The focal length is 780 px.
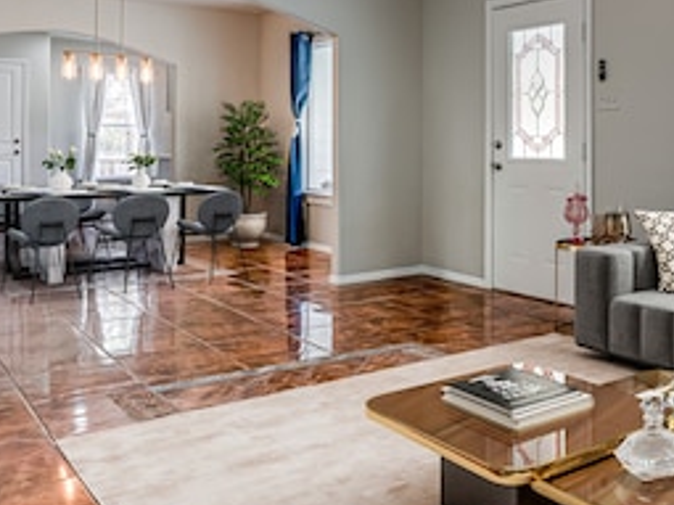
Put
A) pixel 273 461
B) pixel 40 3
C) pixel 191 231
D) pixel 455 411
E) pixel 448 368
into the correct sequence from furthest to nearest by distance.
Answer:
1. pixel 40 3
2. pixel 191 231
3. pixel 448 368
4. pixel 273 461
5. pixel 455 411

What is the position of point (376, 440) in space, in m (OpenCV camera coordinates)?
(0.19, 0.75, 3.37)

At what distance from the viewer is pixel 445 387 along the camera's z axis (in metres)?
2.87

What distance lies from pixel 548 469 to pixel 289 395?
6.55ft

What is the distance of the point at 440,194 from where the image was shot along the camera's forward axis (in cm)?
704

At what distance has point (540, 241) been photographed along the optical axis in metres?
5.95

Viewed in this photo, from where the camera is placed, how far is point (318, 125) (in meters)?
9.37

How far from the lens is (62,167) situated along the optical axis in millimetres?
8409

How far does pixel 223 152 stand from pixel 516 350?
6.42m

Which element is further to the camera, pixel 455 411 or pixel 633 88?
pixel 633 88

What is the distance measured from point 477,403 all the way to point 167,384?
83.5 inches

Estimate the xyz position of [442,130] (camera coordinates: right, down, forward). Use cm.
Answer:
(96, -110, 694)

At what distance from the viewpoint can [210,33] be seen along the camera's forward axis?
10.2m

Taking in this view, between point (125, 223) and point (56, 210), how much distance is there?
0.54 meters

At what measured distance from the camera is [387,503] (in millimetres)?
2825

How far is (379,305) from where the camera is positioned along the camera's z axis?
237 inches

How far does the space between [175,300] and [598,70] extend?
3675mm

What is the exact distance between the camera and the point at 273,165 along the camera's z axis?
32.2 feet

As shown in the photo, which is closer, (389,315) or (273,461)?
(273,461)

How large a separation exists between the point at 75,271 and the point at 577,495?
659cm

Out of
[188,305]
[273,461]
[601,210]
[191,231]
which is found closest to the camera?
[273,461]

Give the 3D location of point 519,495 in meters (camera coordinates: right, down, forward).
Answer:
(0.56, 0.72, 2.42)
